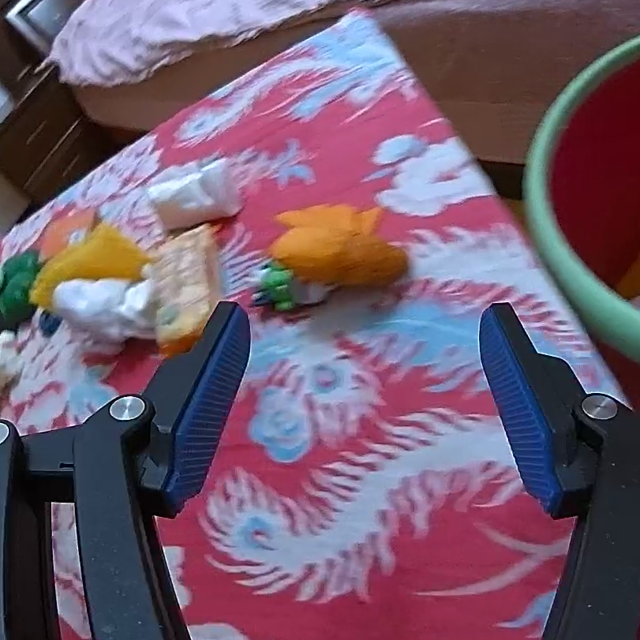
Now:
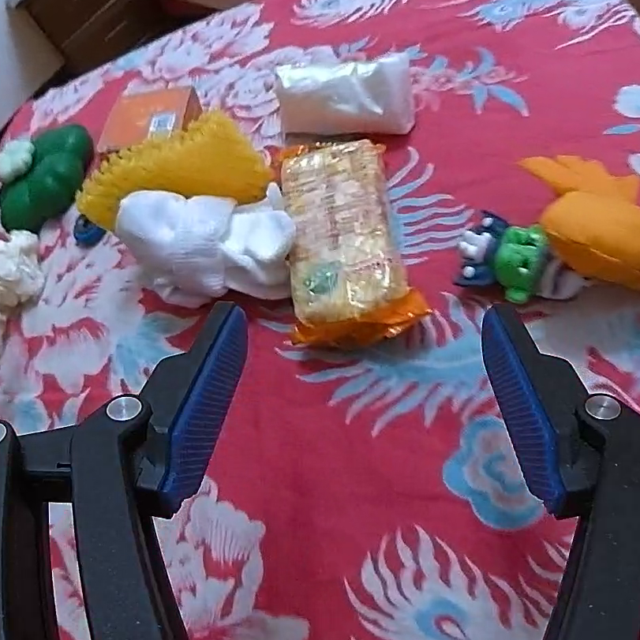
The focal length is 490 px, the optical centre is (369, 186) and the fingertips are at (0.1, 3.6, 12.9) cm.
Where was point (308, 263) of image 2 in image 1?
[163, 308]
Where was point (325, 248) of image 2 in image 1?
[172, 297]
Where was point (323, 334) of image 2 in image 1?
[174, 349]
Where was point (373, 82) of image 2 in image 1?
[204, 183]
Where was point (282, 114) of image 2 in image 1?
[160, 218]
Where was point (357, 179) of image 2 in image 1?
[195, 250]
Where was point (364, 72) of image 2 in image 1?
[197, 178]
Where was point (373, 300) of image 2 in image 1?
[196, 323]
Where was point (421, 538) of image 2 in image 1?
[239, 475]
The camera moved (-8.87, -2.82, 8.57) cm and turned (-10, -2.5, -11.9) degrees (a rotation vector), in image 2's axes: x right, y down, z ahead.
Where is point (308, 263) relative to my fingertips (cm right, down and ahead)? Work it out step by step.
Same point in image 1: (163, 308)
Lens distortion: too large to triangulate
Estimated depth ≈ 17.4 cm
Right of the camera = (x − centre x) × depth / focal length = (308 − 369) × 17.4 / 490 = -2.2 cm
Down from the camera = (y − centre y) × depth / focal length = (263 − 186) × 17.4 / 490 = 2.7 cm
Offset = (right, down, depth) − fingertips = (-2.2, 2.7, 17.4) − (0.1, 3.6, 12.9) = (-2.3, -0.9, 4.5) cm
If I closed now, would that point be between the fingertips? no
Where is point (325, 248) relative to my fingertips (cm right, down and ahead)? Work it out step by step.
Same point in image 1: (172, 297)
Lens distortion: too large to triangulate
Estimated depth ≈ 17.6 cm
Right of the camera = (x − centre x) × depth / focal length = (325 − 369) × 17.6 / 490 = -1.6 cm
Down from the camera = (y − centre y) × depth / focal length = (248 − 186) × 17.6 / 490 = 2.2 cm
Offset = (right, down, depth) − fingertips = (-1.6, 2.2, 17.6) − (0.1, 3.6, 12.9) = (-1.7, -1.4, 4.7) cm
If I closed now, would that point be between the fingertips? no
